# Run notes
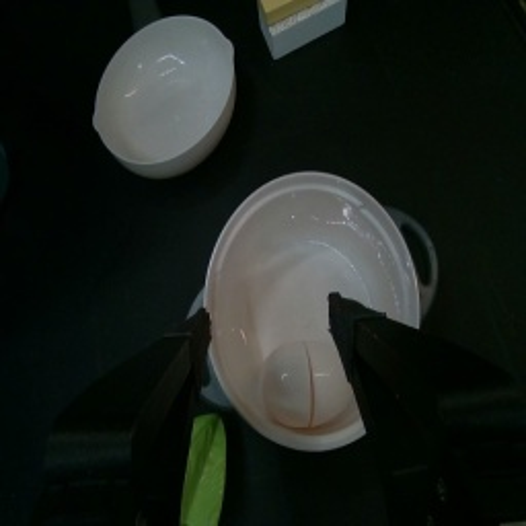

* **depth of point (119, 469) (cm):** 6.9
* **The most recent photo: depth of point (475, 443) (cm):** 7.1
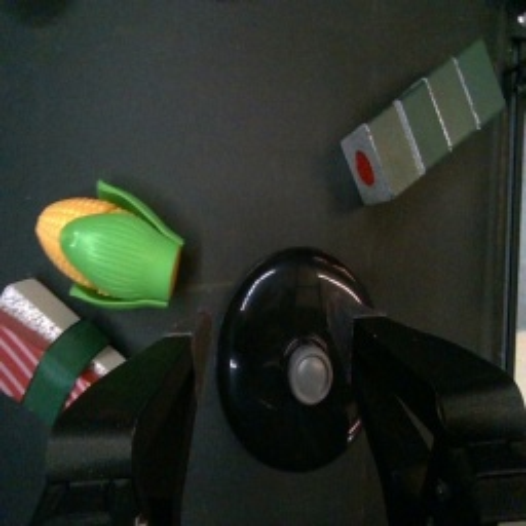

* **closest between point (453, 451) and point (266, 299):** point (453, 451)
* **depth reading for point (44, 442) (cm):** 21.4
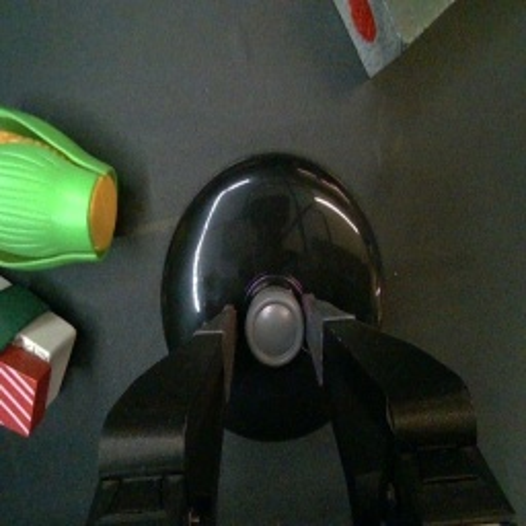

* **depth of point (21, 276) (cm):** 16.8
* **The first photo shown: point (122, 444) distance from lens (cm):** 6.9
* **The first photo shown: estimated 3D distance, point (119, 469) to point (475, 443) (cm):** 7.8
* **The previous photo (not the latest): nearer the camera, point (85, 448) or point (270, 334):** point (85, 448)
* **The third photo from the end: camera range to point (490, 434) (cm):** 7.1
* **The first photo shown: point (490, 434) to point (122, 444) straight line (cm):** 8.1
